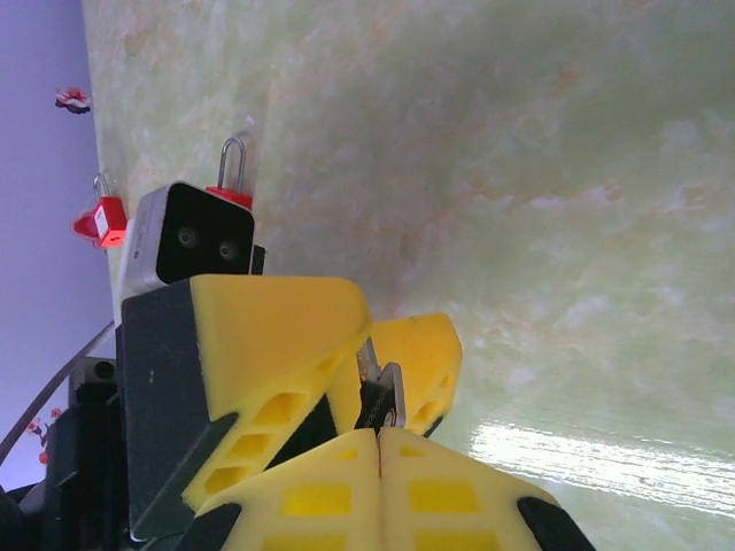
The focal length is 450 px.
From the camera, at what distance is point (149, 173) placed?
0.469m

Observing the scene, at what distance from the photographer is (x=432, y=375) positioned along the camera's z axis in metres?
0.143

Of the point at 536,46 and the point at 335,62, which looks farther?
the point at 335,62

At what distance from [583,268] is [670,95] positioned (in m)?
0.079

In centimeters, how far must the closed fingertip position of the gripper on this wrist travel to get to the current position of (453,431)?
18.3

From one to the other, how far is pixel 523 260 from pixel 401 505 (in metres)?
0.184

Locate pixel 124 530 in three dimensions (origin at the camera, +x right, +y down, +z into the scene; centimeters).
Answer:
(-6.4, 6.6, 11.5)

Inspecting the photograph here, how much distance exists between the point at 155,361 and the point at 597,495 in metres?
0.212

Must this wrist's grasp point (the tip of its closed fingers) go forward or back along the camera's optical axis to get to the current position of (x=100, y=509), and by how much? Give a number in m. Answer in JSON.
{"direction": "forward", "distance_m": 0.026}

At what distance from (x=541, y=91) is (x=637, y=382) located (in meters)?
0.144

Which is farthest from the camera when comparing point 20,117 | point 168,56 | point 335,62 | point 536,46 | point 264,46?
point 20,117

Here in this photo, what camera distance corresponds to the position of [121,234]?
1.667 ft

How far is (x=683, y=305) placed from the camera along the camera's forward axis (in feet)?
0.611

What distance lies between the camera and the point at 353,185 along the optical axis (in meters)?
0.295

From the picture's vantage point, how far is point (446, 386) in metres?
0.149

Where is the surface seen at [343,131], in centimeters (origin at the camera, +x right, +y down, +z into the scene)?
(-1.8, -9.6, 29.6)

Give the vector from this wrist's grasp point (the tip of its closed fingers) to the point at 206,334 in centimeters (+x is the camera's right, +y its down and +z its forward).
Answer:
(-3.6, -2.4, 0.0)

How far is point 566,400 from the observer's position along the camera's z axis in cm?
21.9

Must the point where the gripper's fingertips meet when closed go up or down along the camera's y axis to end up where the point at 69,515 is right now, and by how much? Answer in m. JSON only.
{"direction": "down", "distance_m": 0.027}

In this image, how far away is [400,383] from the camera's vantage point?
0.141 m

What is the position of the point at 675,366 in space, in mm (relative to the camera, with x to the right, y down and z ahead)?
(131, 39, 190)

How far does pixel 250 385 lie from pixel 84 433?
69mm

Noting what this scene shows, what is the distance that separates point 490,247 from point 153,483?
7.54 inches

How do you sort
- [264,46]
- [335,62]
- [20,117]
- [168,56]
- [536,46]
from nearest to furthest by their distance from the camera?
[536,46] → [335,62] → [264,46] → [168,56] → [20,117]

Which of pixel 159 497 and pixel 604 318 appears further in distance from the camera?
pixel 604 318

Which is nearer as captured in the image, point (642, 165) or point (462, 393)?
point (642, 165)

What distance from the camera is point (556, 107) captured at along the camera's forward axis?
0.212 m
